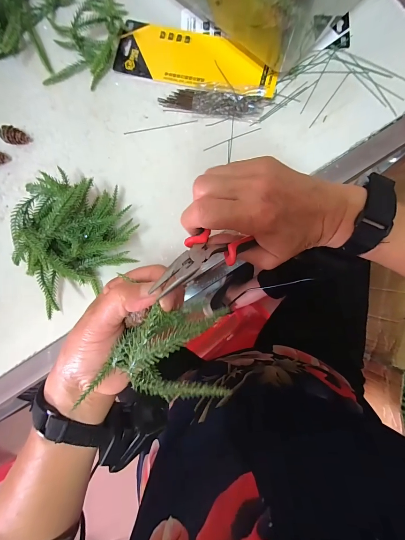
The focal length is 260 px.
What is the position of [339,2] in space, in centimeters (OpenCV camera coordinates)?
(17.6, -34.3, 33.6)

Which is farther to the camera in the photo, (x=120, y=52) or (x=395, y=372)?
(x=395, y=372)

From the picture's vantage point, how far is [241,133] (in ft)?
1.118

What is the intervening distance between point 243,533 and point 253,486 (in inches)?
1.23

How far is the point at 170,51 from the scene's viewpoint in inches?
14.06

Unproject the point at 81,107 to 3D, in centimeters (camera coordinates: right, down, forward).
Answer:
(-16.8, -22.5, 36.3)

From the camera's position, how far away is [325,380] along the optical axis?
335 millimetres

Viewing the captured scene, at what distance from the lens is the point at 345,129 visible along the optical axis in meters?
0.332

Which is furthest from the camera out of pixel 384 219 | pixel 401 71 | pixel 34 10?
pixel 34 10

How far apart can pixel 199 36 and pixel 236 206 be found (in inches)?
12.68

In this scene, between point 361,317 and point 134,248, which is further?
point 361,317

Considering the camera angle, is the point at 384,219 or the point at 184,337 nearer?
the point at 184,337

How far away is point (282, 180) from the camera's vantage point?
0.198m

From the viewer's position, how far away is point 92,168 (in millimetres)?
359

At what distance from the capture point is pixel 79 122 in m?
0.360

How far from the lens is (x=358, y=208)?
208mm

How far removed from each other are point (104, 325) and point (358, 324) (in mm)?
497

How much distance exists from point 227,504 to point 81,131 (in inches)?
17.53

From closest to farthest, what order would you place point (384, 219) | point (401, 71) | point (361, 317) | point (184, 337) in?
point (184, 337)
point (384, 219)
point (401, 71)
point (361, 317)

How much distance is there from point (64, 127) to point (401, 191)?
78.3 centimetres

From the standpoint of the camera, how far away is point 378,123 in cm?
32.7

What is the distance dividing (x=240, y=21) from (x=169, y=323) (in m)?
0.402

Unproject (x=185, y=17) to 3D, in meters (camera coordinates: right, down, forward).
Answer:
(-0.023, -0.349, 0.362)
